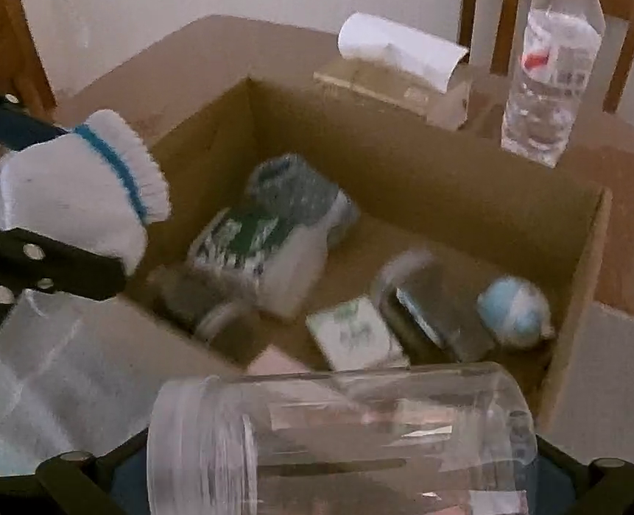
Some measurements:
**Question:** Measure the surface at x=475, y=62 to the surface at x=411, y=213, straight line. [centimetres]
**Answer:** 84.1

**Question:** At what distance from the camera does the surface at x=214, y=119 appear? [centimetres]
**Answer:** 40.8

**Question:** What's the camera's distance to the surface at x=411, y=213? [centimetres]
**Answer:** 43.0

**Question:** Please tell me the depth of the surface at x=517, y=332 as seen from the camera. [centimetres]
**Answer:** 33.0

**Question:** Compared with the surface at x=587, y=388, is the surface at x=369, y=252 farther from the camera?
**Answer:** Yes.

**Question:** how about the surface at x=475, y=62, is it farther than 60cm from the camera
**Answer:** Yes.

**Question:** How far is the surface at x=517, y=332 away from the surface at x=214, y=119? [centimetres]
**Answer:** 26.8

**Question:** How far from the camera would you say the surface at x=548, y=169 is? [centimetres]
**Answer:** 33.5

